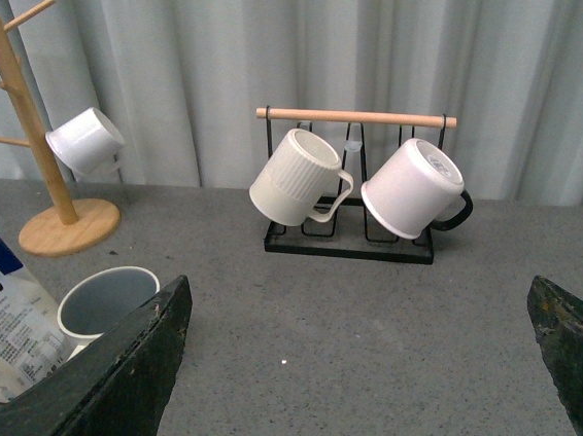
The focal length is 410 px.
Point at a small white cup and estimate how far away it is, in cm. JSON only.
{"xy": [87, 142], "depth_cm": 52.3}
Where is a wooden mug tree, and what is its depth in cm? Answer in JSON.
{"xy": [73, 225], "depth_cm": 59.1}
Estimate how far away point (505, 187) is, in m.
0.673
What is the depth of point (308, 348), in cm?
42.1
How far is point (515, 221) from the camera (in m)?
0.620
